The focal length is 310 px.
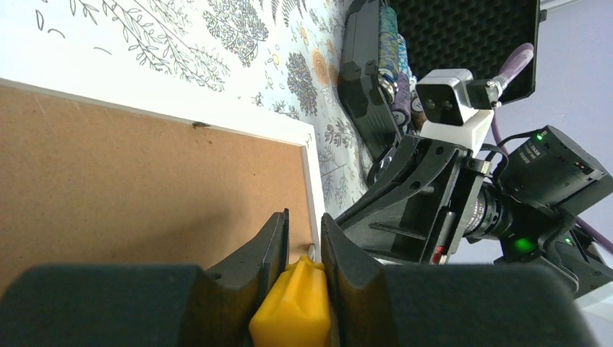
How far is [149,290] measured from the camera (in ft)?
0.107

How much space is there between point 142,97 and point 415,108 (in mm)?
456

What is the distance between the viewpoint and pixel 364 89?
352mm

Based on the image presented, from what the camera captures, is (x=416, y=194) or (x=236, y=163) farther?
(x=416, y=194)

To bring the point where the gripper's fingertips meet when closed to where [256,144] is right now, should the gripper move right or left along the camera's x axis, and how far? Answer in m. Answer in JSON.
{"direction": "left", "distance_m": 0.027}

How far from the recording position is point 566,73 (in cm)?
66.6

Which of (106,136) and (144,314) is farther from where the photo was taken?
(106,136)

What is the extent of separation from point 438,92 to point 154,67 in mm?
206

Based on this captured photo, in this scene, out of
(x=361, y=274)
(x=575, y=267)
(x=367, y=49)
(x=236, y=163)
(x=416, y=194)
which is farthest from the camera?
(x=367, y=49)

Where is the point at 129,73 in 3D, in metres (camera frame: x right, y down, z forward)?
(-0.065, -0.038, 0.112)

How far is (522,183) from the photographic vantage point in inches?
10.44

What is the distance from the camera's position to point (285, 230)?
123mm

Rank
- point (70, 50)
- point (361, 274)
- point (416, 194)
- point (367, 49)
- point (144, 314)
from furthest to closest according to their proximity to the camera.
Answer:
1. point (367, 49)
2. point (416, 194)
3. point (70, 50)
4. point (361, 274)
5. point (144, 314)

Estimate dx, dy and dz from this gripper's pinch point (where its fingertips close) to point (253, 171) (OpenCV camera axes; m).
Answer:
(-0.028, -0.022, 0.023)

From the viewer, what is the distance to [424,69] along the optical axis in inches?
22.12

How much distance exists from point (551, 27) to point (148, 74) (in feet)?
2.815

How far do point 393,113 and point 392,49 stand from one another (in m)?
0.080

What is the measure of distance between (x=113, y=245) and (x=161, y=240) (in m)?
0.018

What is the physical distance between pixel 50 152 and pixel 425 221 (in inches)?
9.03

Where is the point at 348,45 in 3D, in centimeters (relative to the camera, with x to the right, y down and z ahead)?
(5.2, -17.1, 40.1)

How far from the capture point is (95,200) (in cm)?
9.9

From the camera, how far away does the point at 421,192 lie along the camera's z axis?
238 millimetres

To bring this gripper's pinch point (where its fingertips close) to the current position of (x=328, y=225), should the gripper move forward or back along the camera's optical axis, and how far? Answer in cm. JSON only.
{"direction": "back", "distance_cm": 2.9}

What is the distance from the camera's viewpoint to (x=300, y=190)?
0.706 feet

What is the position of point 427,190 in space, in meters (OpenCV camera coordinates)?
(0.091, 0.010, 0.236)

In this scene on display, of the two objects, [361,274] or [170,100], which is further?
[170,100]

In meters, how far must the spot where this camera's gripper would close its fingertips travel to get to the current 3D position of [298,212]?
0.059
